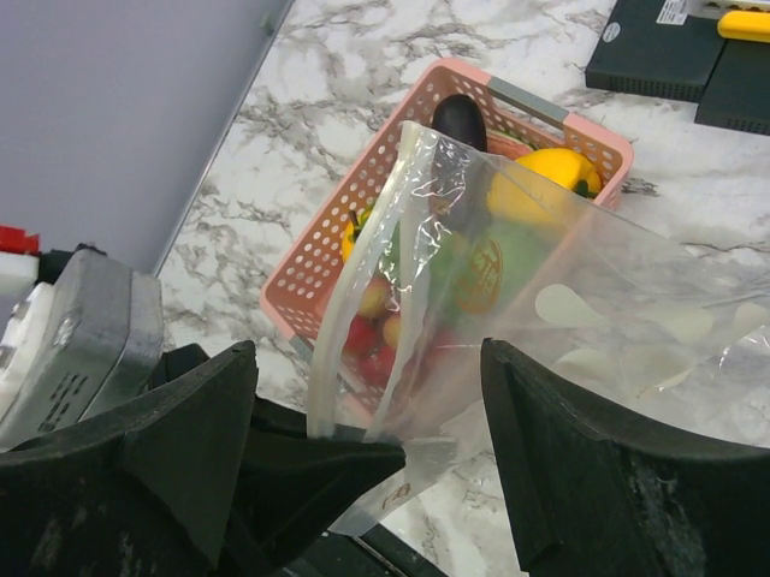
Looking at this frame, how far are the fingertips from the basket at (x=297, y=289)?
Options: 229 mm | 95 mm | 148 mm | 354 mm
354 mm
How far is the bag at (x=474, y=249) beyond where the jaws currently end, along the gripper axis?
Options: 49 mm | 77 mm
49 mm
Does the hand's line of travel pass the bag at a distance of 19 mm or less?
Options: Yes | No
No
